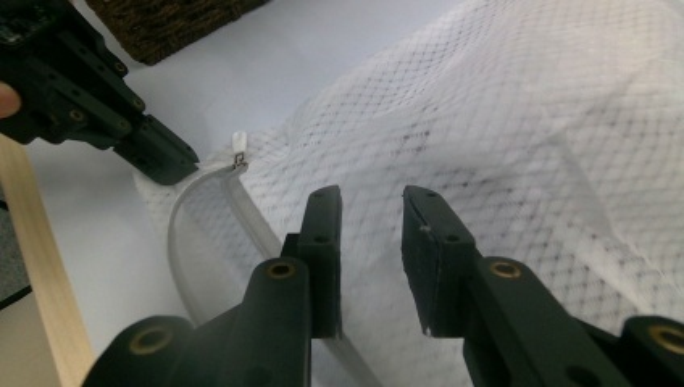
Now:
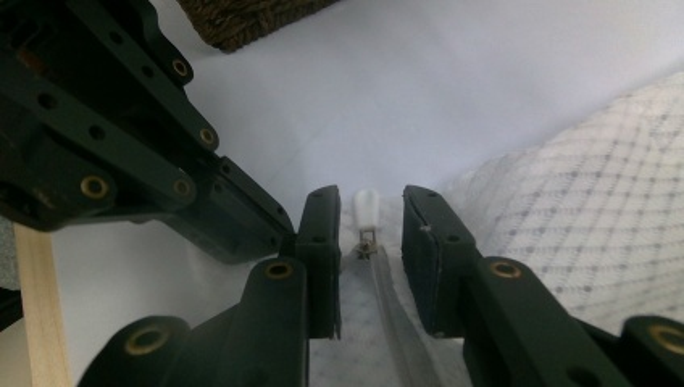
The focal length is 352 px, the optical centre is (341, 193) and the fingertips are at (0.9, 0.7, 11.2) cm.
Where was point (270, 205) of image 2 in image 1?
[181, 144]
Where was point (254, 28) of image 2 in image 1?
[166, 47]
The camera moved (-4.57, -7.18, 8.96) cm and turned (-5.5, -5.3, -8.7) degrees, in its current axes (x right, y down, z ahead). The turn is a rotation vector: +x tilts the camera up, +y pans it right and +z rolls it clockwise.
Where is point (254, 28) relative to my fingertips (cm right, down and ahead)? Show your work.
Match in image 1: (166, 47)
Lens distortion: small
With the camera's turn undone = (166, 47) rotated by (5.5, 5.3, 8.7) degrees = (224, -11)
Parallax in y = -11 - 28 = -39 px
Pixels from centre = -11 - 193 = -204 px
Depth = (focal length × move down - pixels from centre × move ahead) / parallax = (352 × (-7.18) - (-204) × 8.96) / (-39) = (-2527.36 - (-1827.84)) / (-39) = -699.52 / (-39) = 17.9 cm
Right of the camera = (x - centre x) × depth / focal length = (254 - 341) × 17.9 / 352 = -4.4 cm
Down from the camera = (y - centre y) × depth / focal length = (28 - 193) × 17.9 / 352 = -8.4 cm
From the fingertips = (right, down, depth) - fingertips = (-4.4, -8.4, 17.9) - (0.9, 0.7, 11.2) = (-5.3, -9.1, 6.7) cm
Would closing now pinch that exact spot? no
